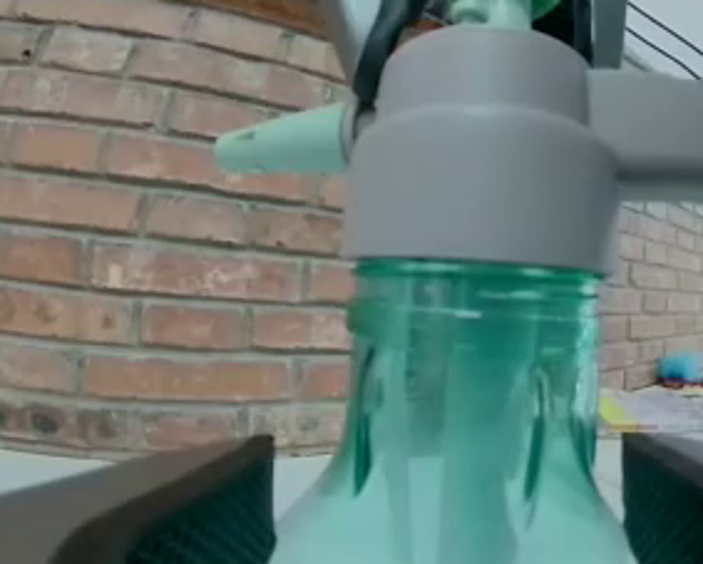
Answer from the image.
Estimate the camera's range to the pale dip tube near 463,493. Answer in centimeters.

7

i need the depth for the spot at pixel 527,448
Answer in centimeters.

6

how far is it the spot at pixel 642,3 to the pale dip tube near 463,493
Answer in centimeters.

90

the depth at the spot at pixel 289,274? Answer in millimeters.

455

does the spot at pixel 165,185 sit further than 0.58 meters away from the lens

no

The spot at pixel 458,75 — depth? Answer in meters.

0.07

